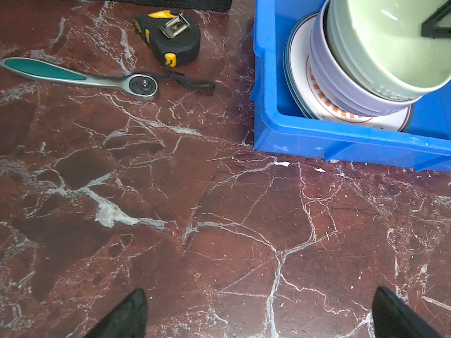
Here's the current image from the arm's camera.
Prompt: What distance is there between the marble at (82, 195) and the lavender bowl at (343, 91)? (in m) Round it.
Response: 0.29 m.

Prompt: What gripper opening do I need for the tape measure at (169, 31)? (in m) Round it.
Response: 0.06 m.

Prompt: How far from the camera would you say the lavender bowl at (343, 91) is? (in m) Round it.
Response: 0.27 m.

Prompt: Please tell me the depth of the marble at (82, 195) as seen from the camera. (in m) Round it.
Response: 0.24 m.

